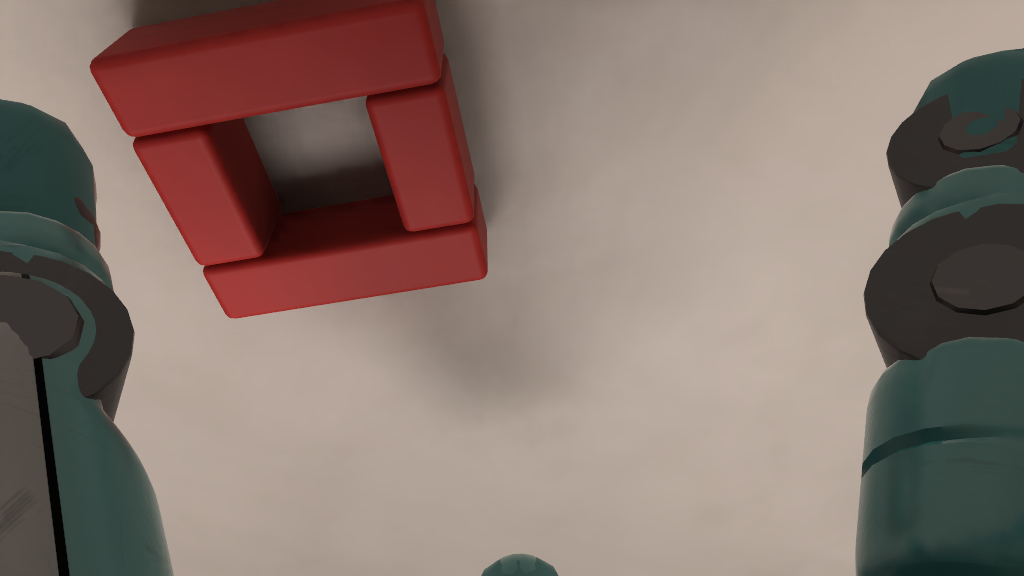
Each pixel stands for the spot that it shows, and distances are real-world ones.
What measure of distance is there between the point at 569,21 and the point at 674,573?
8.41 inches

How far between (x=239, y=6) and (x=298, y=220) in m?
0.045

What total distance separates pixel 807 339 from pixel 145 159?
16.8 centimetres

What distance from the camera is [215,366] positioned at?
0.624 ft

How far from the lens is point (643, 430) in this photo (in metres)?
0.214

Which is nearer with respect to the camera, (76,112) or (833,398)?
(76,112)

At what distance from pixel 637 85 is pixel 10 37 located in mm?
125

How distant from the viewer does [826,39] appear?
5.56 inches

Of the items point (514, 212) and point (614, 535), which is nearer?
point (514, 212)

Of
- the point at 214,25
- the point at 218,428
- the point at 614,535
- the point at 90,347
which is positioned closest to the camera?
the point at 90,347

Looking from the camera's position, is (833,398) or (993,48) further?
(833,398)

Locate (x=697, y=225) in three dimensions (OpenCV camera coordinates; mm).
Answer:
(45, -15, 168)

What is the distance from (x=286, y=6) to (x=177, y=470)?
0.155 m

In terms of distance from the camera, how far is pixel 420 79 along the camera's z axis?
12.3 cm

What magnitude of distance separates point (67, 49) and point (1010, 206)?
0.159m

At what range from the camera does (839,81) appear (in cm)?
14.7

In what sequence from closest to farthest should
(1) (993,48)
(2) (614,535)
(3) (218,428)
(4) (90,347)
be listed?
1. (4) (90,347)
2. (1) (993,48)
3. (3) (218,428)
4. (2) (614,535)

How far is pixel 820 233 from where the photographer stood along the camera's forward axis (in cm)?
17.1

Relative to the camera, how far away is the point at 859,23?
14.0cm

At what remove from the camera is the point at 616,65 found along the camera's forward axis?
143 mm

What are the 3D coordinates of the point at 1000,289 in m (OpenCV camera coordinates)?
(0.048, 0.000, 0.068)

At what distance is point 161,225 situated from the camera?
16.2 centimetres

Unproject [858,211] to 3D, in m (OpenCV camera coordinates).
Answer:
(0.084, -0.019, 0.167)
